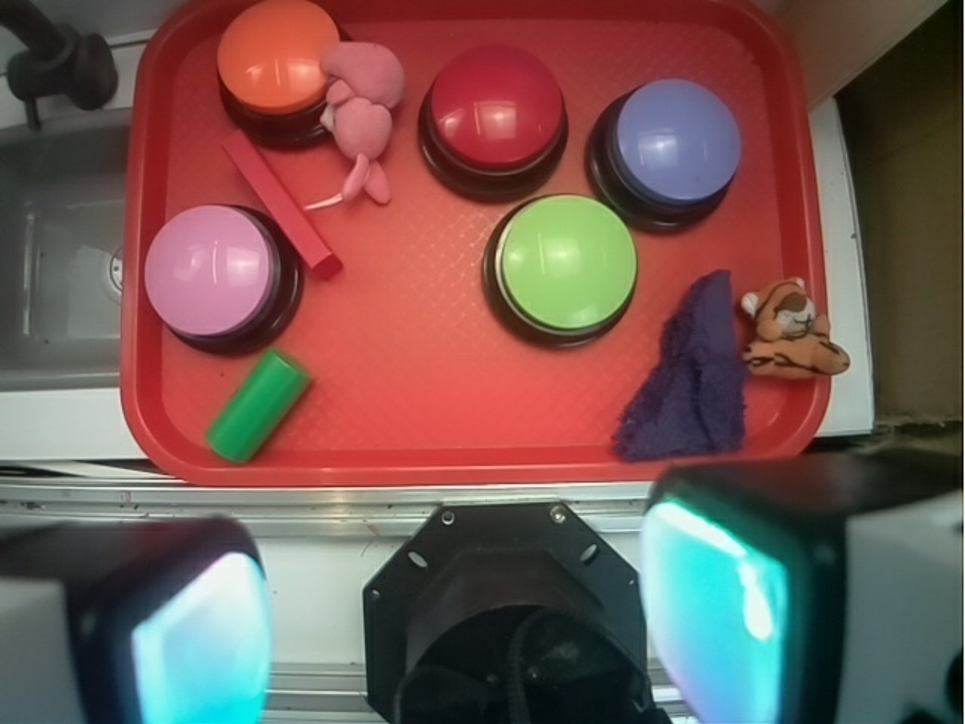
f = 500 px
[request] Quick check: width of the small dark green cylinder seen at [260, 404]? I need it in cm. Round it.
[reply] 3 cm.
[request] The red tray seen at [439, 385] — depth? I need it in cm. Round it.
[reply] 29 cm.
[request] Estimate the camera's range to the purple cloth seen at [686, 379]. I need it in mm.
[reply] 280 mm.
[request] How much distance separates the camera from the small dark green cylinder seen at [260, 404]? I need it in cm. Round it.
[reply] 27 cm.
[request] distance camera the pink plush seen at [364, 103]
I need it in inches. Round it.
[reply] 11 in.
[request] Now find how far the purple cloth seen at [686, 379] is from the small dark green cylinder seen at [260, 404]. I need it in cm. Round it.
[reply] 24 cm.
